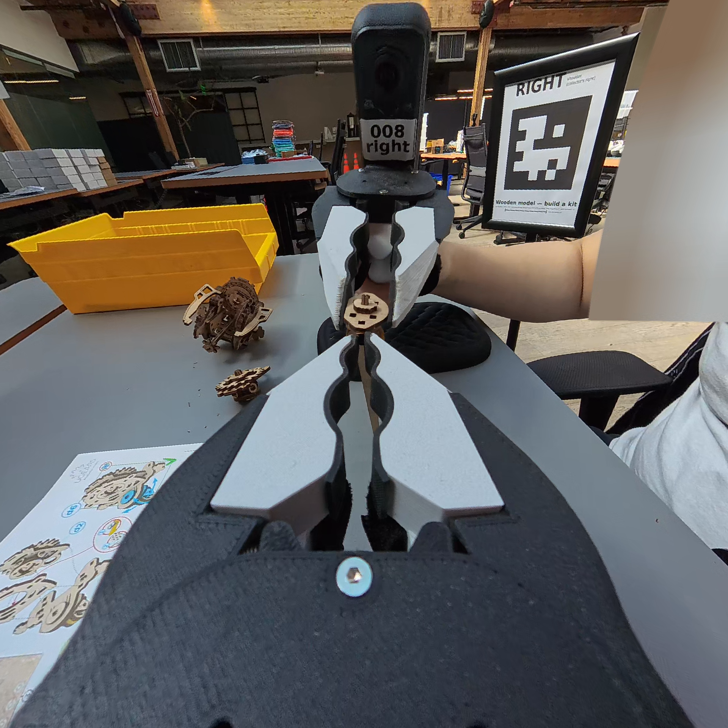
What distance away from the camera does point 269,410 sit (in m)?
0.090

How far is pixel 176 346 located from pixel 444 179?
16.665ft

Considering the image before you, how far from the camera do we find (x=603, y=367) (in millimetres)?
486

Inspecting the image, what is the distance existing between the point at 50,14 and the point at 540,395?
351.33 inches

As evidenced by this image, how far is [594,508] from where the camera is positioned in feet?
0.618

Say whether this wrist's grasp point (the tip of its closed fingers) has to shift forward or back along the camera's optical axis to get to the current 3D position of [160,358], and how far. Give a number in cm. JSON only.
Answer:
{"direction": "forward", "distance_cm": 19.2}

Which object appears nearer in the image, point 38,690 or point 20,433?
point 38,690

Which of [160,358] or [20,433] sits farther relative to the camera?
[160,358]

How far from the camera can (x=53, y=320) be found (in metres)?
0.435

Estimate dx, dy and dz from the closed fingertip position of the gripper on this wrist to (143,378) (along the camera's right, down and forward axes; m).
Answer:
(-0.227, 0.029, 0.161)

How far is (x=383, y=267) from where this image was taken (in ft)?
0.801

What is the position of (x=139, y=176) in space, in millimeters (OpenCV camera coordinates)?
(-2529, -2118, 3444)

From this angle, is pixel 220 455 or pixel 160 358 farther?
pixel 160 358

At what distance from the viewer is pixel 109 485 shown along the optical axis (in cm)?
21.3

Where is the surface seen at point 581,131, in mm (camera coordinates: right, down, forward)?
(419, -447, 587)

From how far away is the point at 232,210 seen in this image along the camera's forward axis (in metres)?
0.564

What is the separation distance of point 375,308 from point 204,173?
218.2 centimetres

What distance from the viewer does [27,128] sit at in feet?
13.837

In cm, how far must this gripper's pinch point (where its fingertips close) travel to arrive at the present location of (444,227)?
9.3

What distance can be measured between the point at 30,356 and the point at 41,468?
8.52 inches

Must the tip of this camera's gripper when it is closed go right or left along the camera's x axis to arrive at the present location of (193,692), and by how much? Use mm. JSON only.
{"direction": "left", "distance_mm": 21}

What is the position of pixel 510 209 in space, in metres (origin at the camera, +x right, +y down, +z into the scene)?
(0.361, -0.382, 0.752)

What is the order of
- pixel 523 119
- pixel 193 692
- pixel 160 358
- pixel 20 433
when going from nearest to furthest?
pixel 193 692 < pixel 20 433 < pixel 160 358 < pixel 523 119

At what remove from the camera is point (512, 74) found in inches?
24.62

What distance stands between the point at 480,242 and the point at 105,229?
341.2 centimetres

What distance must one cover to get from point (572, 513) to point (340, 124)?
2.956 meters

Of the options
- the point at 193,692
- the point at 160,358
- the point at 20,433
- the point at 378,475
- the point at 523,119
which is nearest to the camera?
the point at 193,692
